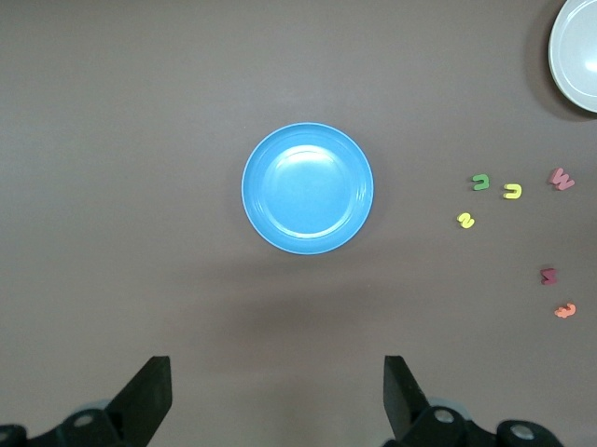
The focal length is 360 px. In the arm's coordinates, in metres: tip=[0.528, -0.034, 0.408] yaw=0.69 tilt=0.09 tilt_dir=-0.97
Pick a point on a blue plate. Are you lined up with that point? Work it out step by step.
Blue plate: at (308, 177)
Where the gripper would land: (296, 221)
Error right in the image ≈ 0.020 m
Error up in the image ≈ 0.068 m
Image right, in the arm's axes = (cos(yaw), sin(yaw)) = (cos(0.69), sin(0.69)) = (0.771, 0.637)
Image up, in the arm's axes = (-sin(yaw), cos(yaw)) = (-0.637, 0.771)
Move = error right × image right + error up × image up = 0.020 × (0.771, 0.637) + 0.068 × (-0.637, 0.771) = (-0.028, 0.065) m
Target = tip + move = (0.528, -0.034) + (-0.028, 0.065) = (0.500, 0.031) m
Distance to move = √((-0.028)² + 0.065²) = 0.071 m
Lined up (within 0.02 m)? 0.071 ≥ 0.02, so no
